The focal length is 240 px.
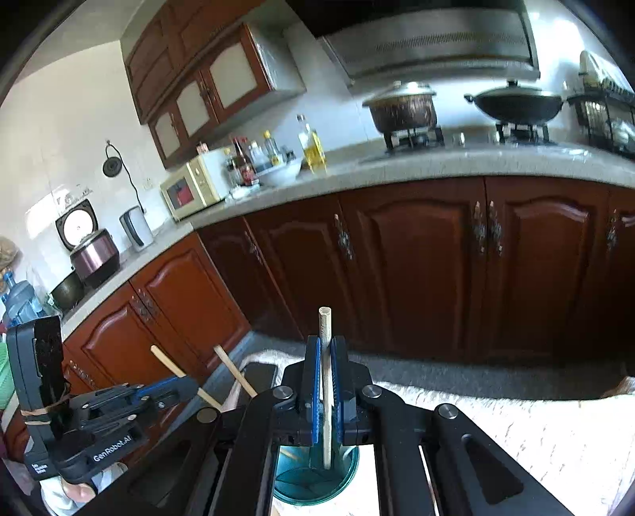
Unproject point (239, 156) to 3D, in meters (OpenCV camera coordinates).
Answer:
(-0.397, -0.622, 1.053)

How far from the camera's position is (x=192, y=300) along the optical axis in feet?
3.568

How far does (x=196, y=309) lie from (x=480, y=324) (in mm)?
1220

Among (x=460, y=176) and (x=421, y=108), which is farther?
(x=421, y=108)

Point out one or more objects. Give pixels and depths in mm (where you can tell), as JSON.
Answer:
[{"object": "teal cup", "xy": [314, 476], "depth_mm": 212}, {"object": "cloth-covered desk", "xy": [536, 429]}]

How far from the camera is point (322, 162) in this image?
972mm

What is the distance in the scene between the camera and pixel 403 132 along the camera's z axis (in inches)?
27.21

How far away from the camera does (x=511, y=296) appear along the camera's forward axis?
56.0 cm

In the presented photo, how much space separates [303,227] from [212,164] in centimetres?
75.5

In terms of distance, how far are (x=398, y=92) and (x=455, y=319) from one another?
2.383ft

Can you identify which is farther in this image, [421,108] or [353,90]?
[353,90]

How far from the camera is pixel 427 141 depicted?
663 mm

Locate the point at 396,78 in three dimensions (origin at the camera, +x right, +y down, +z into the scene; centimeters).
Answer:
(32.3, -86.5, 73.5)

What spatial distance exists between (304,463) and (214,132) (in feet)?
4.811

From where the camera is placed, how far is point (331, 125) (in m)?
1.023

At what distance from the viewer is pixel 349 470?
187 millimetres

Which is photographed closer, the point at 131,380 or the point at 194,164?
the point at 131,380

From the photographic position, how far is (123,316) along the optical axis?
0.786 metres
